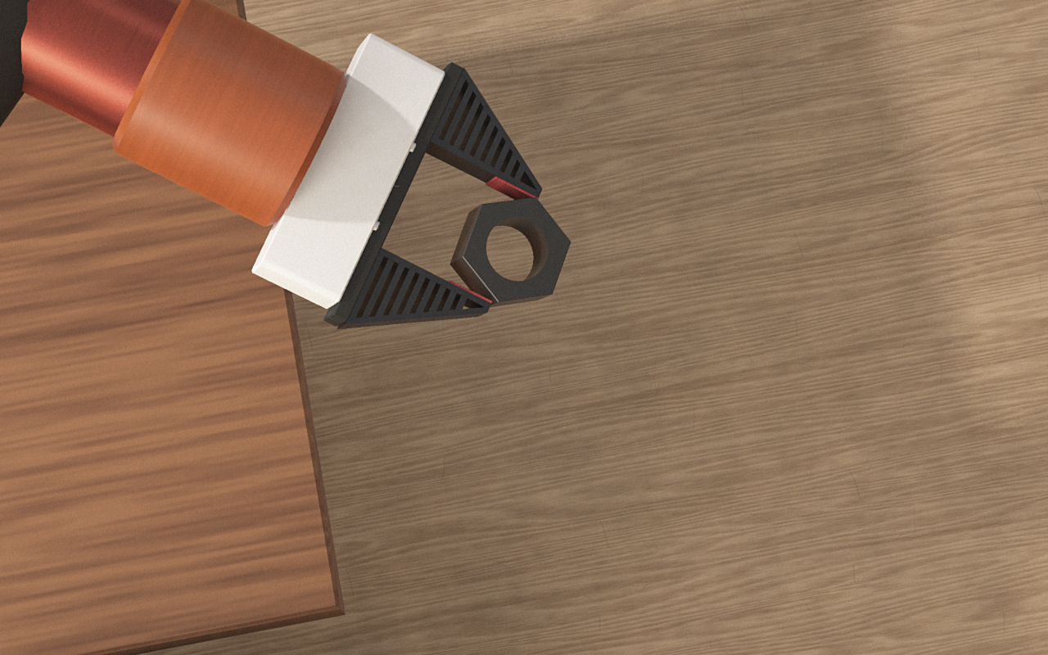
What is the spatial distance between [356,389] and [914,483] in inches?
19.44

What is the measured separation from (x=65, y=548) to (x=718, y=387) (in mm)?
823

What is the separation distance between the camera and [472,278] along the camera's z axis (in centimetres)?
75.3

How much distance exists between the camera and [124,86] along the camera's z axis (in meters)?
0.703

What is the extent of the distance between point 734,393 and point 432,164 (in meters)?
0.343

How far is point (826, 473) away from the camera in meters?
1.692

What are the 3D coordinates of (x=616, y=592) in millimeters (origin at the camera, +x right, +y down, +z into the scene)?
(80, 227, 1667)

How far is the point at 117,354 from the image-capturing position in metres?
1.026

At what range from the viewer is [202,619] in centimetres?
99.1

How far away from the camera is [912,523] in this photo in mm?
1681

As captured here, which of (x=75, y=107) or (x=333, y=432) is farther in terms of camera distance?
(x=333, y=432)

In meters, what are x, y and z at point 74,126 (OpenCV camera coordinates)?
(-0.245, -0.109, 1.059)

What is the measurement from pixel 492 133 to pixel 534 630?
0.954 m

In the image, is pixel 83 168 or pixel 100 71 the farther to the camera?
pixel 83 168

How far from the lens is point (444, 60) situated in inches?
70.57

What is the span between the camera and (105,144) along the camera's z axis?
1.056 metres

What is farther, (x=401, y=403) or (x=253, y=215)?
(x=401, y=403)

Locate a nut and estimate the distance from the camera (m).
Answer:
(539, 237), 0.762 m
